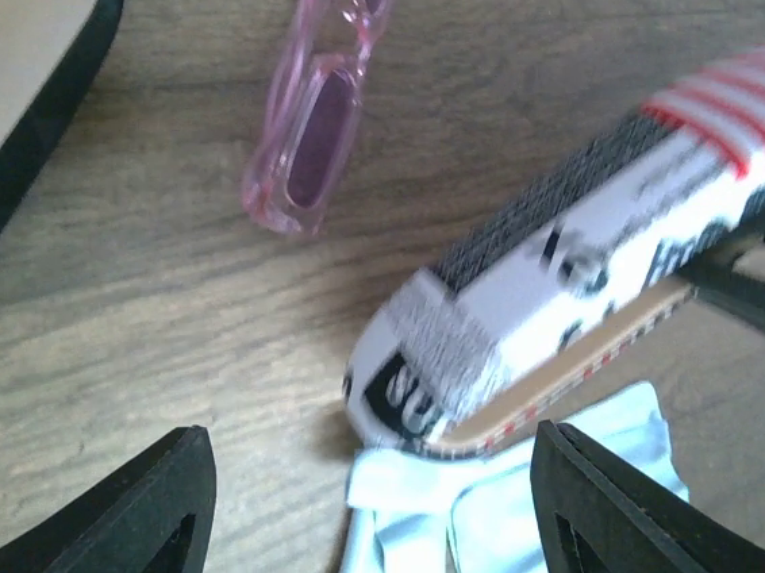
Q1. How far away from the viewer does the smaller light blue cloth at (411, 503) sit? Answer in a sentence.
A1. The distance between the lens and the smaller light blue cloth at (411, 503) is 0.214 metres.

Q2. sideways move needed to align with the smaller light blue cloth at (411, 503)? Answer in a sentence.
A2. For the fingers to line up with the smaller light blue cloth at (411, 503), the hand should shift 0.016 metres to the right.

